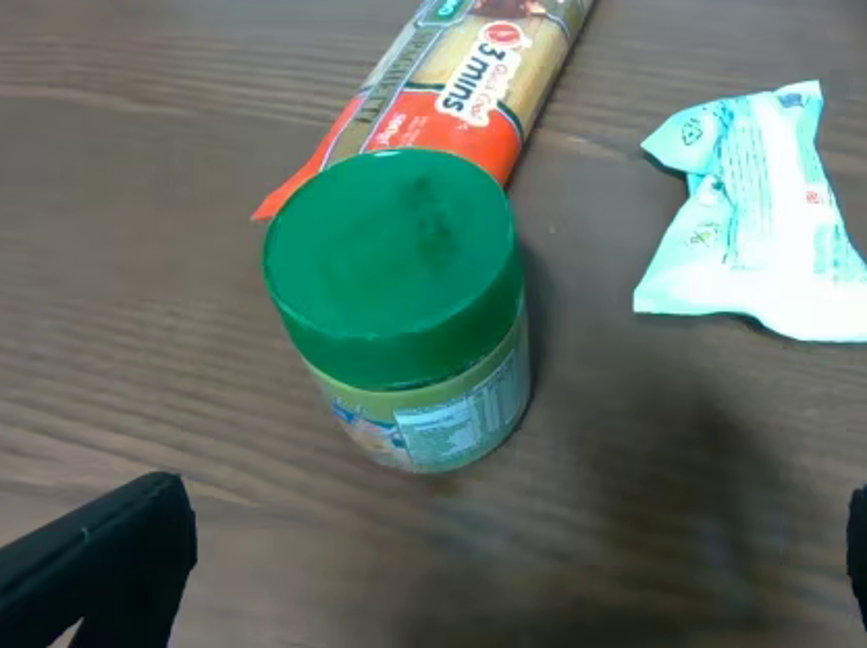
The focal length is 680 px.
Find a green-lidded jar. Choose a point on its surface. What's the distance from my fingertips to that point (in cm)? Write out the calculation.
Where the fingertips would meet: at (510, 513), depth: about 9.5 cm
Green-lidded jar: at (391, 246), depth: about 17.1 cm
Ahead = object depth - fingertip depth = 17.1 - 9.5 = 7.6 cm
Right of the fingertips: about -3.1 cm
Down from the fingertips: about -4.1 cm
Total distance = sqrt(ahead^2 + right^2 + down^2) = sqrt(7.6^2 + (-3.1)^2 + (-4.1)^2) = 9.2 cm
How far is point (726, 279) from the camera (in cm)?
22.4
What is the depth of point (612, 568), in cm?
19.7
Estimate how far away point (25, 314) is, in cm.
26.9
